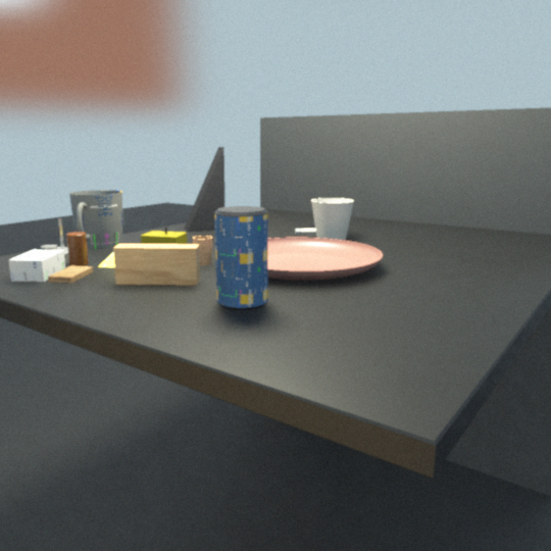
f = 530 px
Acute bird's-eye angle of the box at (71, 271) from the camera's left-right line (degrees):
82
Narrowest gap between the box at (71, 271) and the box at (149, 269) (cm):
6.5
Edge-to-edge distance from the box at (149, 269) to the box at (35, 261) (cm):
11.3
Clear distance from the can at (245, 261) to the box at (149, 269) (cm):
7.6
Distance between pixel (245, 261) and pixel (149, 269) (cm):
19.2
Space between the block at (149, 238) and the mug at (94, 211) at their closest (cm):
4.1
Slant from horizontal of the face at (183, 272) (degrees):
90
